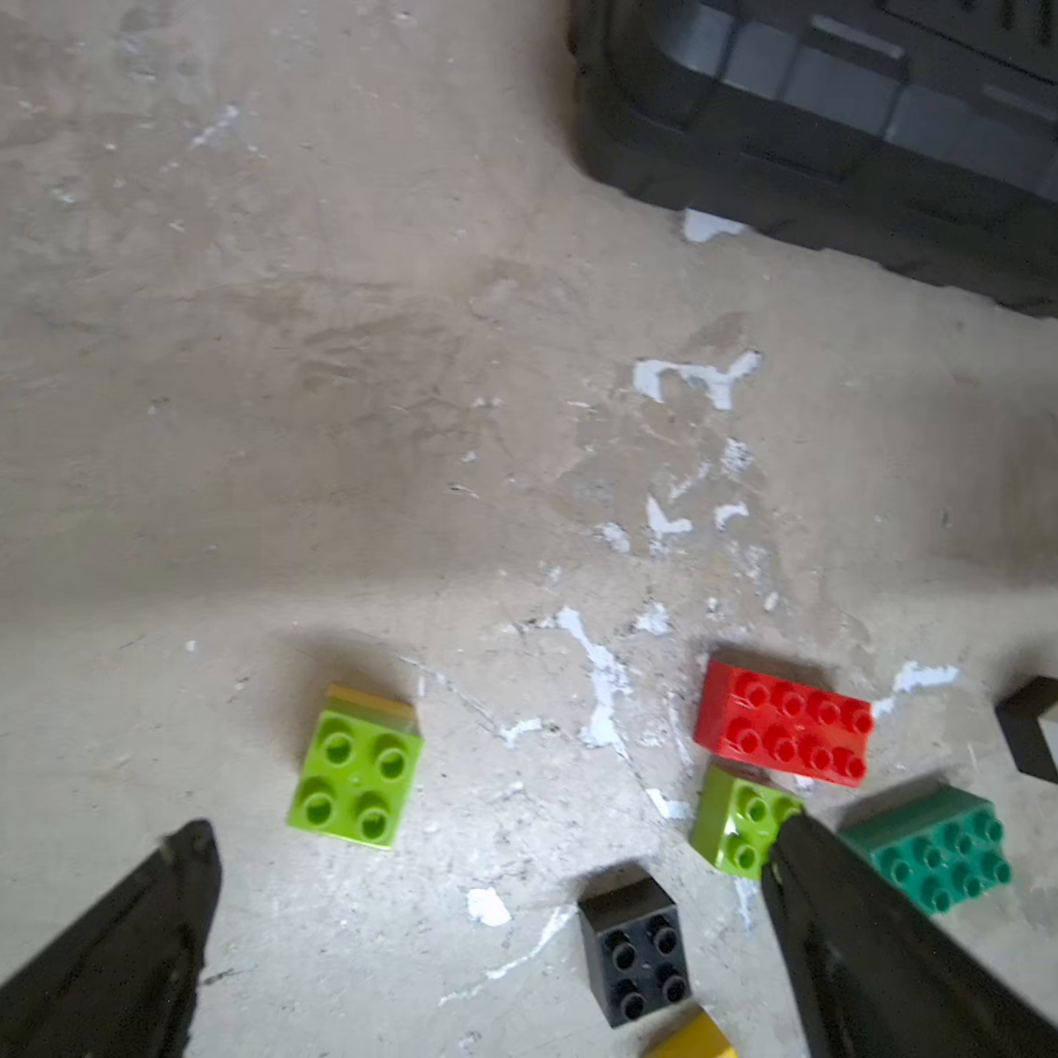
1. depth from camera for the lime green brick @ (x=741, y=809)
21.8 cm
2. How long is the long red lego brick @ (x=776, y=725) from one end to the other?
6.8 cm
